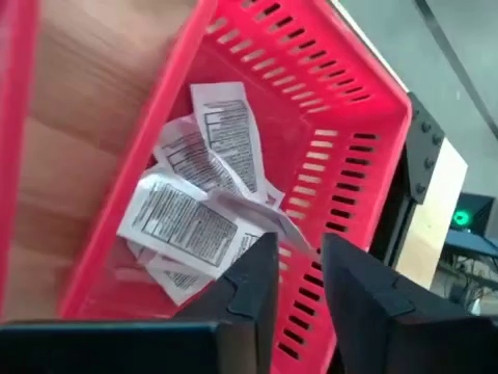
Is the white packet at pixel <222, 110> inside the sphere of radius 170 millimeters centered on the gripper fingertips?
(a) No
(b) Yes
b
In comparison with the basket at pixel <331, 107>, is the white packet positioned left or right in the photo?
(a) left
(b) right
a
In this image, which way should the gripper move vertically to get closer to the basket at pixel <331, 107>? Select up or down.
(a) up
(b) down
a
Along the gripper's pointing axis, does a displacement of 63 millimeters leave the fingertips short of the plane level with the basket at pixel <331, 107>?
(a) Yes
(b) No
a
